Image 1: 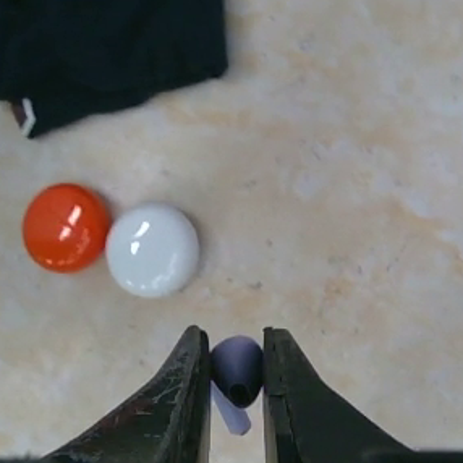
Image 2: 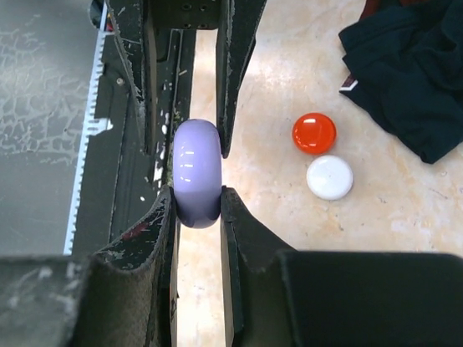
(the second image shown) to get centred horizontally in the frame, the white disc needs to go left.
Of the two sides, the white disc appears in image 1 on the left.
